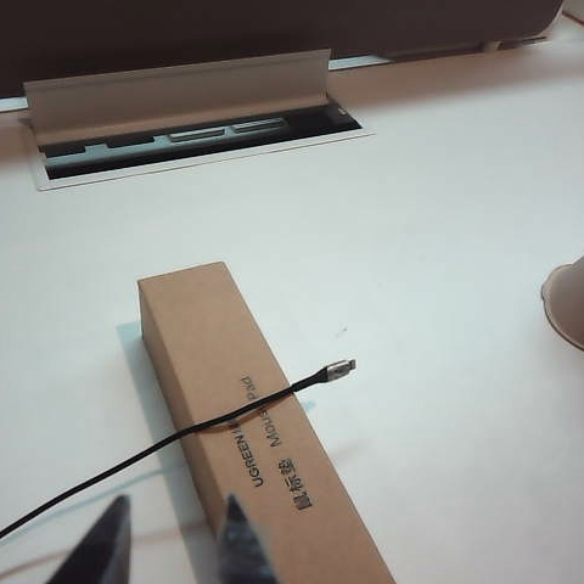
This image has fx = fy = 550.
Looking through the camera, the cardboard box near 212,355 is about 35 cm away.
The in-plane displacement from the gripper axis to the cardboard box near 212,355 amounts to 1 cm left and 12 cm down.
